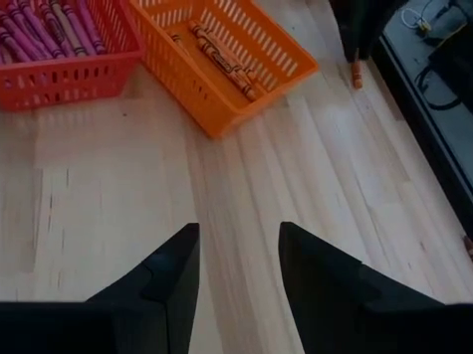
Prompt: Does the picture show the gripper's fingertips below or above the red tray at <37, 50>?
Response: below

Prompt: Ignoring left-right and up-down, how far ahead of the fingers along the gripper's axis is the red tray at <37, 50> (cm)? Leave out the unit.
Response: 17.5

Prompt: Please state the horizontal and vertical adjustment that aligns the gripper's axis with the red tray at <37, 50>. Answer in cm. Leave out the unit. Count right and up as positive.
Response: -14.8, 6.4

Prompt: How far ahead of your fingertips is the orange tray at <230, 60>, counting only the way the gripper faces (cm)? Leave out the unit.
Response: 24.7

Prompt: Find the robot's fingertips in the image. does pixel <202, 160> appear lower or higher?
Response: higher

